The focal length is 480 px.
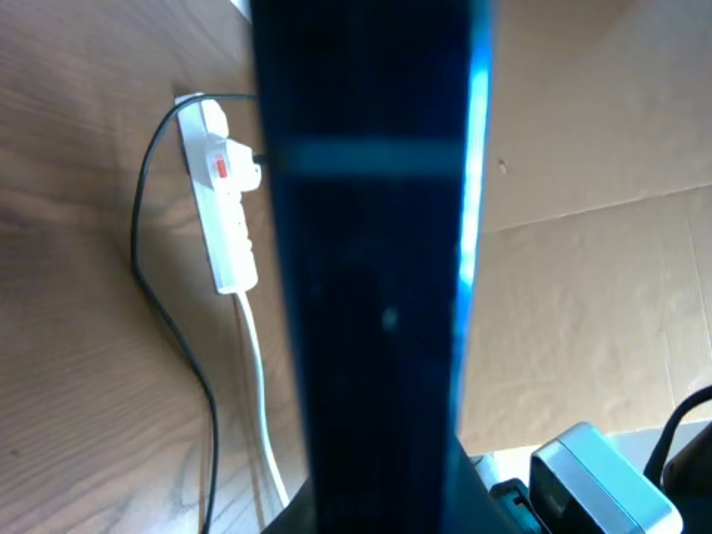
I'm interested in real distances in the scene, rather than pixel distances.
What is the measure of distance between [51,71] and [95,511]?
290 mm

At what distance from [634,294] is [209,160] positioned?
0.710m

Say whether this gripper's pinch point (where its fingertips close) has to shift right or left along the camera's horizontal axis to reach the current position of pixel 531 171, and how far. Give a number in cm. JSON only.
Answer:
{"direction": "right", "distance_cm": 29.8}

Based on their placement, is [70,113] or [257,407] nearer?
[70,113]

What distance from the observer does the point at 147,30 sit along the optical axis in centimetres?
48.2

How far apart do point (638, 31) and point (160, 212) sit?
2.549ft

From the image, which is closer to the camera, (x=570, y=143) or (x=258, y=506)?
(x=258, y=506)

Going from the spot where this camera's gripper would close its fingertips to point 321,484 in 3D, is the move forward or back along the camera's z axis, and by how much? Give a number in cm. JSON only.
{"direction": "back", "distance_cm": 3.7}

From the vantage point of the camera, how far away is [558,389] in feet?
2.769

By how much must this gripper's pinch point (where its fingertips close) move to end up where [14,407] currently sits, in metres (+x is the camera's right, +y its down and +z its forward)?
(-0.189, 0.041, 0.178)

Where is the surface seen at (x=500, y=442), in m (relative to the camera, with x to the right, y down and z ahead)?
(0.275, 0.334, 0.890)

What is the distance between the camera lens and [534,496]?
0.564 feet

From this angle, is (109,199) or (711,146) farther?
(711,146)

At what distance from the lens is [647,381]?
2.615ft

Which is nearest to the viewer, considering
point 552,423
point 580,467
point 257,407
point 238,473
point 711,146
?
point 580,467

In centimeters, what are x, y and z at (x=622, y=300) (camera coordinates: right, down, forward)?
(46.4, 5.8, 79.7)

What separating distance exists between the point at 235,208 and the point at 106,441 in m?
0.269

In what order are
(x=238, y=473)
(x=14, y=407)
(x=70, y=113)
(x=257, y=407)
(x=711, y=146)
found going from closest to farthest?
(x=14, y=407), (x=70, y=113), (x=238, y=473), (x=257, y=407), (x=711, y=146)

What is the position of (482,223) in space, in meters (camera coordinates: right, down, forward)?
(0.228, -0.078, 0.846)

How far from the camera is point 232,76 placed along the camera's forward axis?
2.222 ft

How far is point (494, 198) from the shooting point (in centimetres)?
83.4

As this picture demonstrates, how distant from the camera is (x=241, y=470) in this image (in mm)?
483

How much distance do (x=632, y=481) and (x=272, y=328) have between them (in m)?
0.519

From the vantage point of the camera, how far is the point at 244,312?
555 mm

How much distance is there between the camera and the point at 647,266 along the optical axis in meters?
0.779

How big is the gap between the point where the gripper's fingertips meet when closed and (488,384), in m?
0.844

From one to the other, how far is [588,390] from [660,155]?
427 millimetres
